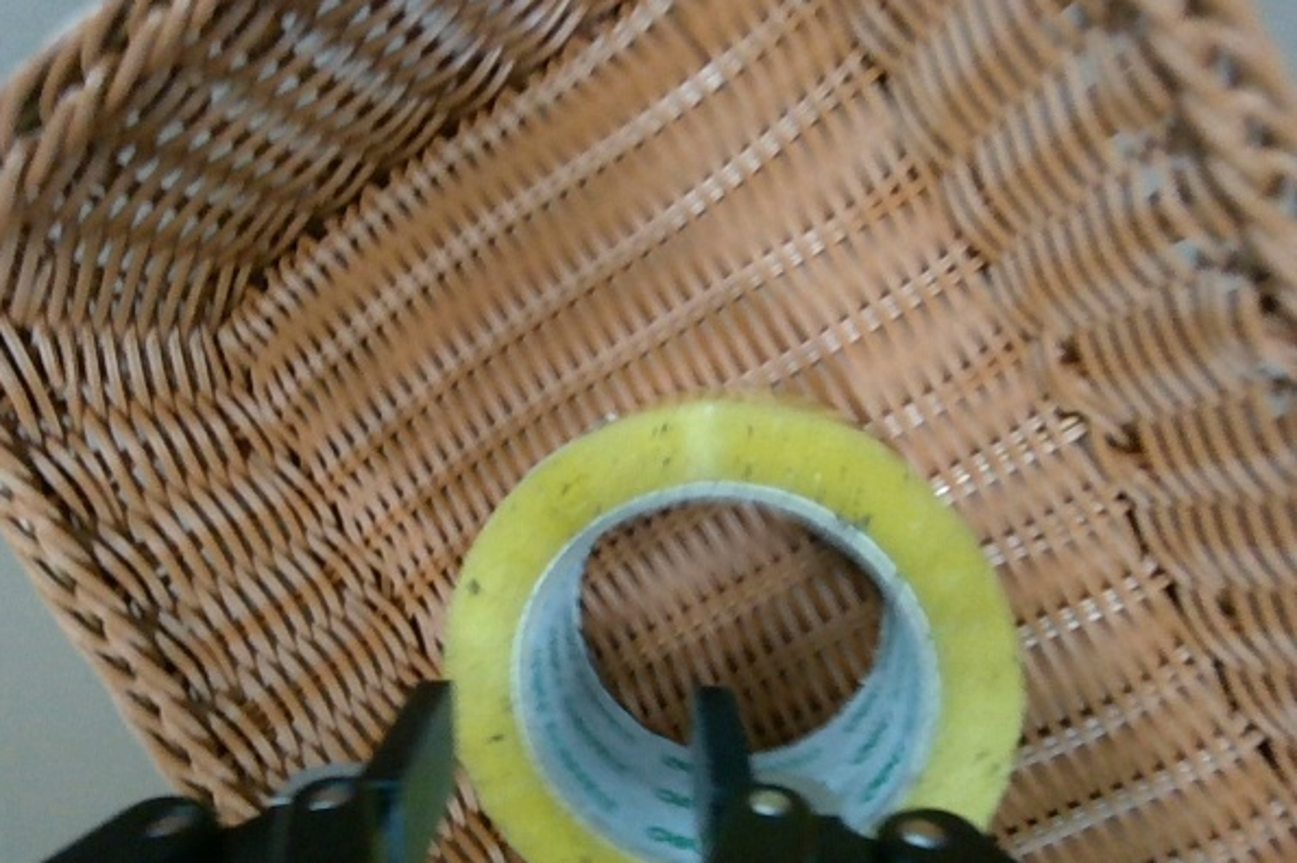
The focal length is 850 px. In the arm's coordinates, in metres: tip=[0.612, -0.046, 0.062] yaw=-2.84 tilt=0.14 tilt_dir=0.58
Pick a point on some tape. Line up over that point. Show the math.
Tape: pixel (580, 785)
Spot straight below the gripper: (613, 650)
Offset right in the picture ≈ -0.001 m
Offset up in the picture ≈ -0.013 m
Picture right, in the arm's axes = (cos(yaw), sin(yaw)) = (cos(-2.84), sin(-2.84)) = (-0.955, -0.297)
Picture up, in the arm's axes = (-sin(yaw), cos(yaw)) = (0.297, -0.955)
Move = offset right · picture right + offset up · picture up = -0.001 · (-0.955, -0.297) + (-0.013) · (0.297, -0.955) = (-0.003, 0.013) m
Target = tip + move = (0.612, -0.046) + (-0.003, 0.013) = (0.609, -0.033) m
Length of the move = √((-0.003)² + 0.013²) = 0.013 m
Lined up before moving (within 0.02 m)? 0.013 < 0.02, so yes
